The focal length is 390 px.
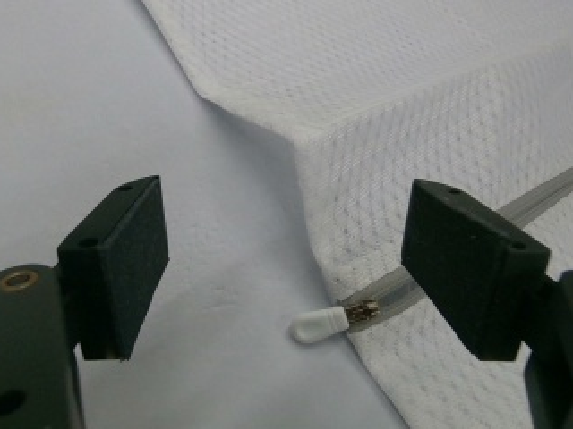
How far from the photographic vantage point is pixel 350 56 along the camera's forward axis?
0.739ft

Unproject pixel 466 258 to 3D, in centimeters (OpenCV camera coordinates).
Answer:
(3.9, 1.0, 8.7)

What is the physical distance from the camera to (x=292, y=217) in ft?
0.536

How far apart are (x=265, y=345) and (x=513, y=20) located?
0.943 feet

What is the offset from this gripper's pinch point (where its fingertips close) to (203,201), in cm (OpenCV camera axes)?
(-3.1, -0.1, 4.9)

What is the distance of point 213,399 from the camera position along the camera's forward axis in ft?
0.408

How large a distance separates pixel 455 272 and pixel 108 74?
17.0 centimetres

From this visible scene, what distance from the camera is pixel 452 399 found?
14.6 cm

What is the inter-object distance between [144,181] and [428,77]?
19.2cm

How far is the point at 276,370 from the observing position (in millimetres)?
134

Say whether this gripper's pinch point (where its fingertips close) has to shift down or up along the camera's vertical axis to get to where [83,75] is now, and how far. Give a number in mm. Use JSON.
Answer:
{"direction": "up", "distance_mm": 60}

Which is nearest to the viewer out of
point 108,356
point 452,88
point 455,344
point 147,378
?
point 108,356

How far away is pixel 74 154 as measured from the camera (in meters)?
0.152

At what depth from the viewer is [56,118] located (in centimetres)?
15.9

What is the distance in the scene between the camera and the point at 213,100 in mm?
184

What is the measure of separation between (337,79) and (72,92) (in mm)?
132

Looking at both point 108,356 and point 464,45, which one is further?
point 464,45

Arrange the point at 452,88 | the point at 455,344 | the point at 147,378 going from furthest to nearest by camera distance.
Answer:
the point at 452,88
the point at 455,344
the point at 147,378

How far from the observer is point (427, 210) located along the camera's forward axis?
0.101m

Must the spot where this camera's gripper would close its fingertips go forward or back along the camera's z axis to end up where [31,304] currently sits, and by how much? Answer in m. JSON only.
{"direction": "back", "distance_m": 0.044}

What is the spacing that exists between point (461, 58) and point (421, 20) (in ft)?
0.125

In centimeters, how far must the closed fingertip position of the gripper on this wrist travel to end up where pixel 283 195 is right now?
6.0

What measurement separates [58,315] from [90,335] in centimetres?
1.6

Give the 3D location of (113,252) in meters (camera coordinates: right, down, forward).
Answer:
(-0.034, 0.007, 0.073)

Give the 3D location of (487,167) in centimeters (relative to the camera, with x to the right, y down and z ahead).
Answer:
(10.1, -2.4, 20.4)

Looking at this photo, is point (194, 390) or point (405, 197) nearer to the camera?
point (194, 390)
